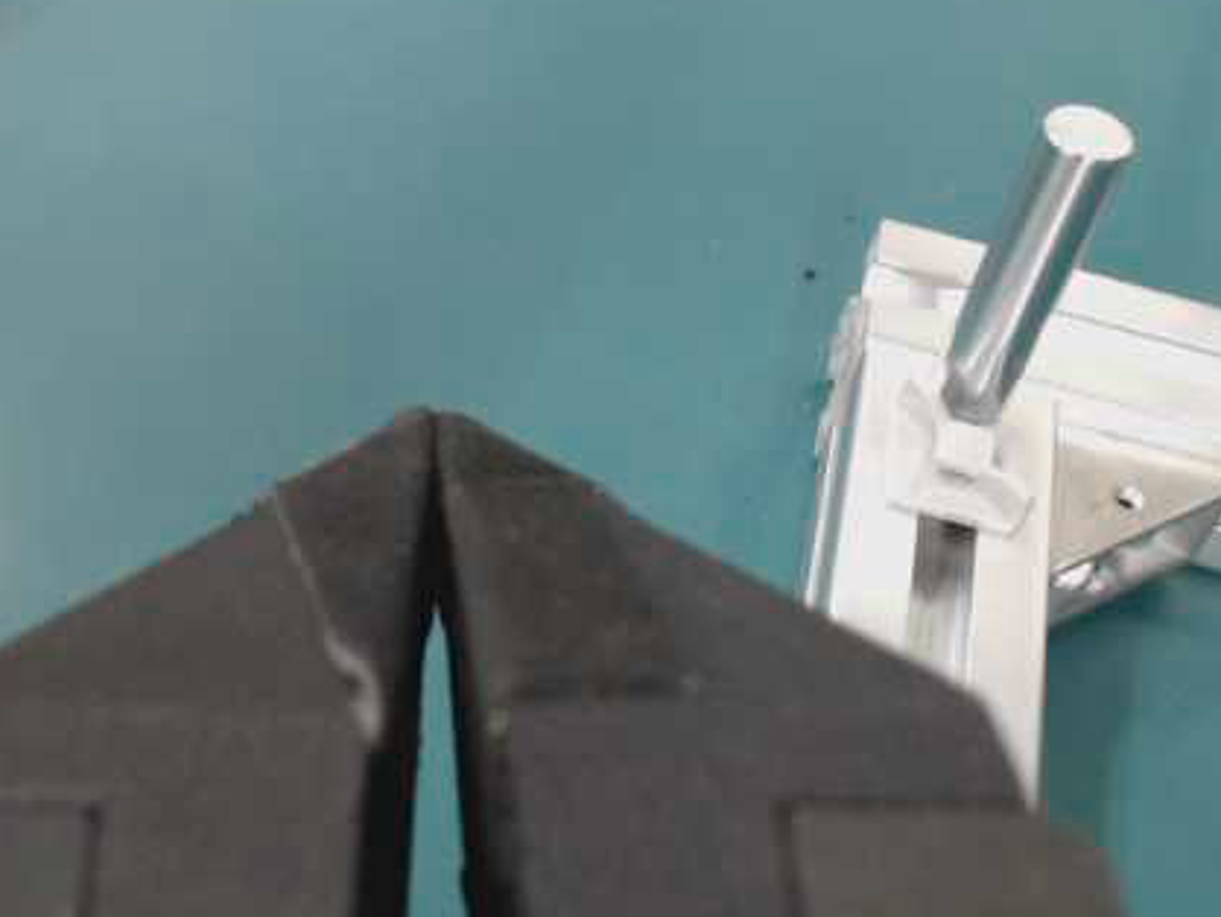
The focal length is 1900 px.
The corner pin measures 1.1 cm across.
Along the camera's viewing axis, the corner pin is 24.0 cm out.
